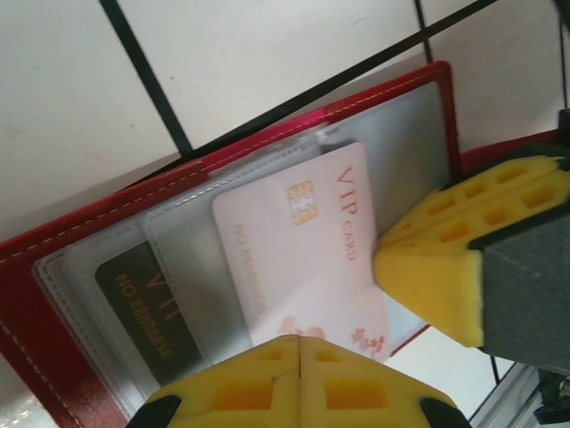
Compared with the point at <371, 232>, is the point at <295, 156> closer to the camera?
A: Yes B: No
Answer:
A
The point at <420, 37> nearer to the lens than the point at <3, 99>?
A: Yes B: No
Answer:
B
Work out how far the point at <114, 308> is from the camera's viewpoint.
A: 1.8 inches B: 16.1 inches C: 7.7 inches D: 3.7 inches
Answer:
D
How far into the scene is the point at <303, 236>, counting from the camera?
A: 2.4 inches B: 4.5 inches
Answer:
B
How distant is the point at <303, 236> from the point at <3, 99>?
A: 3.1 inches B: 10.8 inches C: 5.8 inches D: 20.0 inches
Answer:
A
I'd like the distance from the camera to the point at <540, 56>.
A: 12.3 inches B: 7.2 inches
Answer:
B
